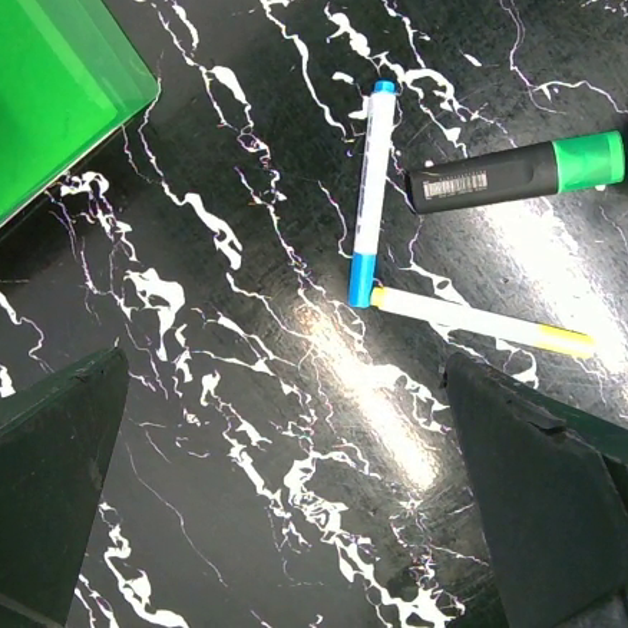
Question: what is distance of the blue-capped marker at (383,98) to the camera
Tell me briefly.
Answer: It's roughly 29.8 cm from the lens.

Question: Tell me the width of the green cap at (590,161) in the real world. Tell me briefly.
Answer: Around 3.2 cm, I'd say.

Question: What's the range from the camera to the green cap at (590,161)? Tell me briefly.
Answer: It's roughly 28.0 cm from the lens.

